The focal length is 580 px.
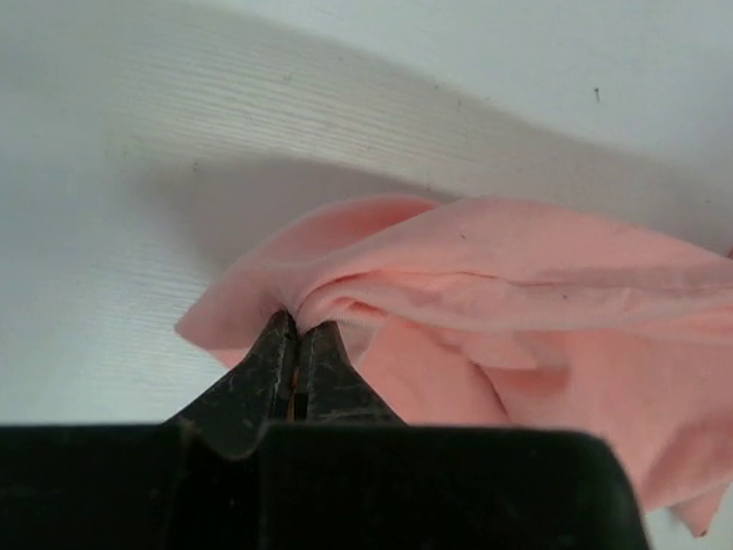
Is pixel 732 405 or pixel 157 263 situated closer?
pixel 157 263

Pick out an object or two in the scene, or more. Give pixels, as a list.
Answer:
- cloth (531, 317)

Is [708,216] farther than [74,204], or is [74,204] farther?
[708,216]

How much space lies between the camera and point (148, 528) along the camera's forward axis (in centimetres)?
3.6

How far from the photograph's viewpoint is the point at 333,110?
0.32 meters

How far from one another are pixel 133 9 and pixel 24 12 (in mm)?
48

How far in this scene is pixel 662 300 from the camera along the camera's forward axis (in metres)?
0.32

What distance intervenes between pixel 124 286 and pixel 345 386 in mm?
237

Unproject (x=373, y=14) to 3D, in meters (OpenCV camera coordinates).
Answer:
(0.003, -0.145, 0.319)

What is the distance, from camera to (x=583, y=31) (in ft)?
1.26

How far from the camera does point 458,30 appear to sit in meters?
0.34

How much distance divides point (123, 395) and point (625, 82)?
1.263 ft

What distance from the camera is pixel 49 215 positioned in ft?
0.90

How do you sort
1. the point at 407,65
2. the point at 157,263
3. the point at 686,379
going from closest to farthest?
1. the point at 157,263
2. the point at 407,65
3. the point at 686,379

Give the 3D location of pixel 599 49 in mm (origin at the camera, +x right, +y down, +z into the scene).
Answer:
(155, -151, 393)

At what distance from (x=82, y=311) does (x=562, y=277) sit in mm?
243

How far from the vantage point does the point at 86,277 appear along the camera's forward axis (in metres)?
0.29

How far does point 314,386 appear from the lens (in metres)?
0.10
